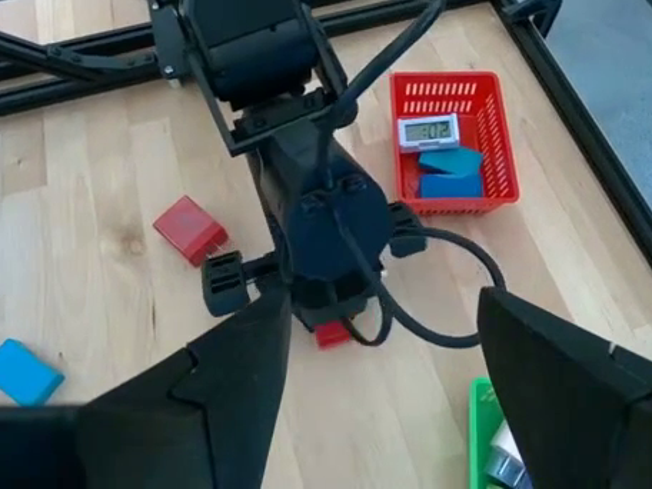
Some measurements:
Before approaching the green basket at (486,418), the arm must first move one hundred five millimetres right and two hundred twenty-seven millimetres down.
My fingers reach the pale blue block at (26,379) once I move two hundred ninety-two millimetres left, two hundred ten millimetres down and two hundred thirty-five millimetres forward.
The camera is separated from the green basket by three hundred eighty-five millimetres.
